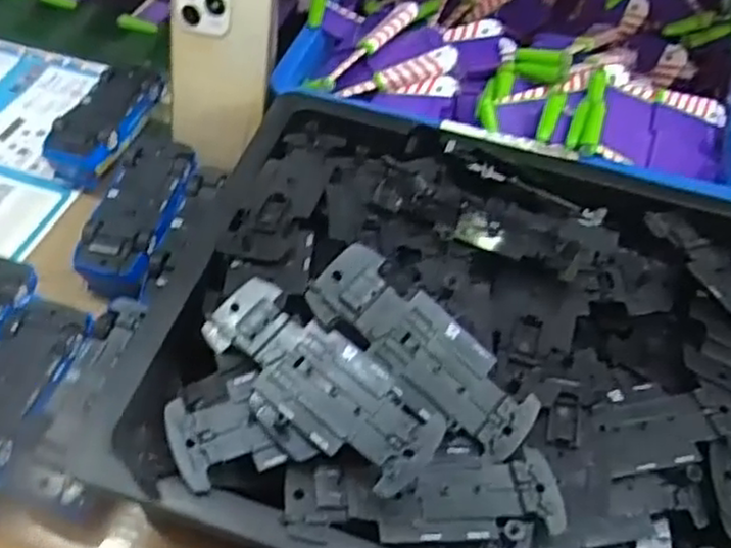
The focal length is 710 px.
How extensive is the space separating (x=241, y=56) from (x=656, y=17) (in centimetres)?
38.7

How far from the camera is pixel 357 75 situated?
57.6cm

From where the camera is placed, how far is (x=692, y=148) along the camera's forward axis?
1.862 ft

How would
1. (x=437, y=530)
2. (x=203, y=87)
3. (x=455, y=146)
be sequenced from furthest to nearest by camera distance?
(x=203, y=87)
(x=455, y=146)
(x=437, y=530)

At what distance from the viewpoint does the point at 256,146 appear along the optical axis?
19.14 inches

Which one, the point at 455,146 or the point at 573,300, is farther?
the point at 455,146

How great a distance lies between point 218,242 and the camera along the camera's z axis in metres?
0.420

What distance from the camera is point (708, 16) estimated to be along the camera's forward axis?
2.119ft

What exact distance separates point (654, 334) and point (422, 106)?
0.247m

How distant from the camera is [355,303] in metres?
0.354

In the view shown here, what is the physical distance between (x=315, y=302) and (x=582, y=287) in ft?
0.582

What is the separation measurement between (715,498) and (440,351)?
157 mm

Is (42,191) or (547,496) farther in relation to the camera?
(42,191)

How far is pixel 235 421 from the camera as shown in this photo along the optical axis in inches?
13.38

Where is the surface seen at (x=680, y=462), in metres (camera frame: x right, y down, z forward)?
(0.158, 0.095, 0.374)

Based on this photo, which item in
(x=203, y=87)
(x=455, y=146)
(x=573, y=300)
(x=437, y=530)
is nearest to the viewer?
(x=437, y=530)

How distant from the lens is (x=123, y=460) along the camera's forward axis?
32.9 cm

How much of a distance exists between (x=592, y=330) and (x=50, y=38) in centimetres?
67.1

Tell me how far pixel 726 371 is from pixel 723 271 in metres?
0.076

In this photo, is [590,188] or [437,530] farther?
[590,188]

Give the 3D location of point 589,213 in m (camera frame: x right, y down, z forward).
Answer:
(0.149, -0.040, 0.490)

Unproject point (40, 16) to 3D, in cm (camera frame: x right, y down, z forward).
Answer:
(-36.7, -29.1, 77.7)

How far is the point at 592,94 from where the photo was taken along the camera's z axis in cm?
55.2
